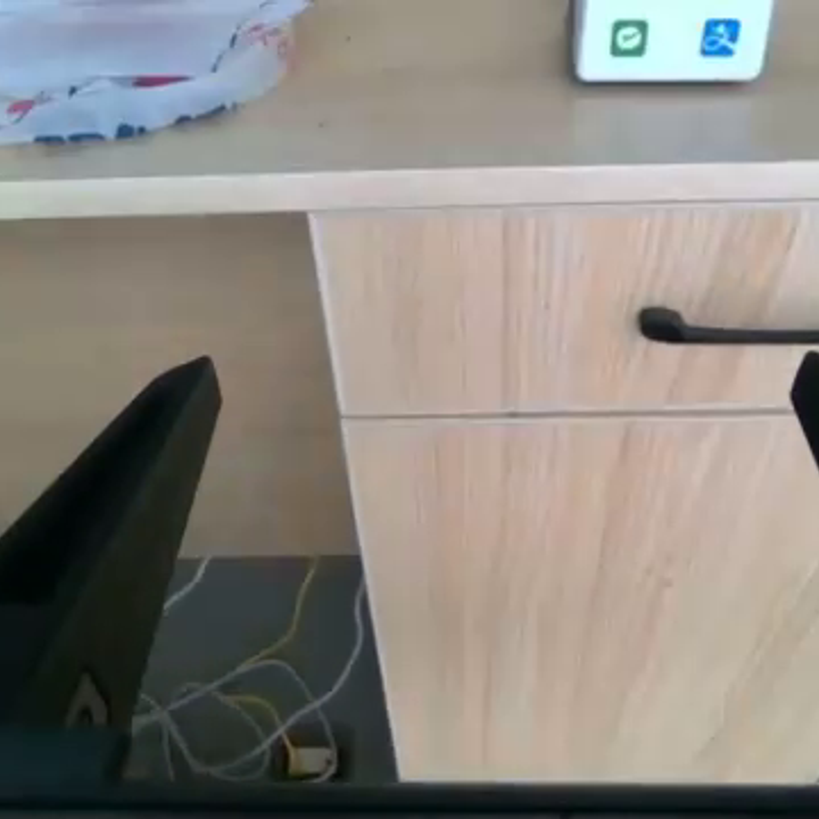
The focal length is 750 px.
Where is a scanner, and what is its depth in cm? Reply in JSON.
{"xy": [674, 37], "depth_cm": 37.4}
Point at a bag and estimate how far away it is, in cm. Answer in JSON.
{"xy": [30, 67], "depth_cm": 33.6}
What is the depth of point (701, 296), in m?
0.378
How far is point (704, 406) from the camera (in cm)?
43.7
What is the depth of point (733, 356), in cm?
40.9
